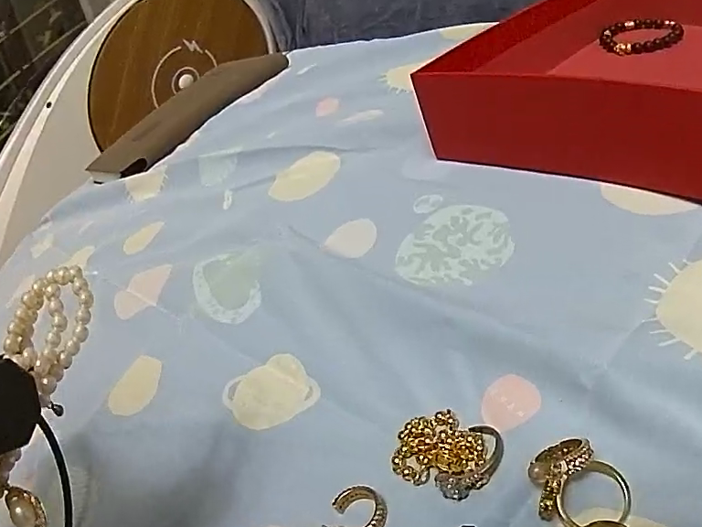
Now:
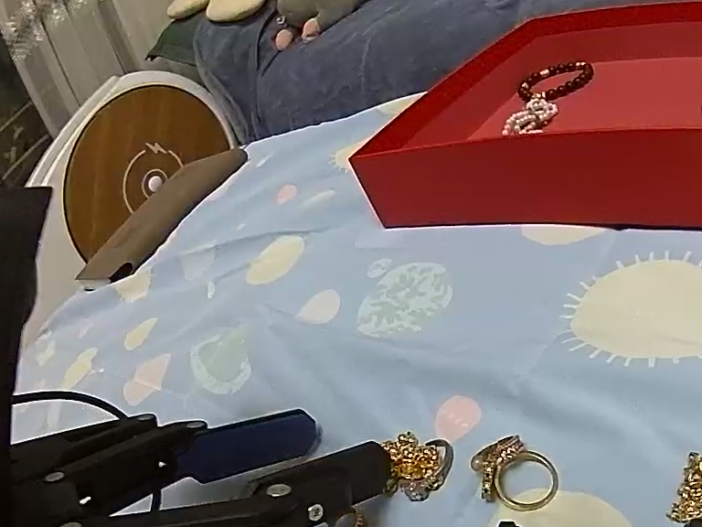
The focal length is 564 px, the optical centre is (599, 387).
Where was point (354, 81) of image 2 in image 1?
[409, 6]
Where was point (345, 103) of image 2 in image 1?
[396, 27]
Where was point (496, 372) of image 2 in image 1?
[563, 355]
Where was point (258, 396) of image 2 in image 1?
[266, 333]
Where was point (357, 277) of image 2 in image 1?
[400, 211]
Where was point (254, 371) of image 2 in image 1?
[265, 301]
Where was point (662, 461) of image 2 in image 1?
out of view
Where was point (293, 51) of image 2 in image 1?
out of view
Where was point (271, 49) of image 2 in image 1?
out of view
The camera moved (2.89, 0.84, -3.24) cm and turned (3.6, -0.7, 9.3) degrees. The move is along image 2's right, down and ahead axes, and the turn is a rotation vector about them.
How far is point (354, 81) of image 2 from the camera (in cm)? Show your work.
Same point in image 1: (409, 6)
Lens distortion: too large to triangulate
Estimated depth ~ 88.6 cm
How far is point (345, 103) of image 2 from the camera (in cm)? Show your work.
Same point in image 1: (396, 27)
Lens distortion: too large to triangulate
Estimated depth ~ 92.3 cm
